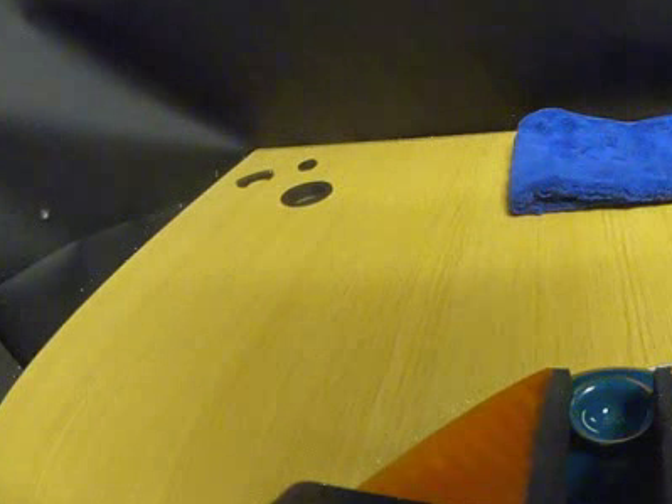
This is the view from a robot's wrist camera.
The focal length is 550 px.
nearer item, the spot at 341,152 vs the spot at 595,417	The spot at 595,417
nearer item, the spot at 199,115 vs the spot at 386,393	The spot at 386,393
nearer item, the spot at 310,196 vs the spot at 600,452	The spot at 600,452
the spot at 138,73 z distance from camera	0.613 metres
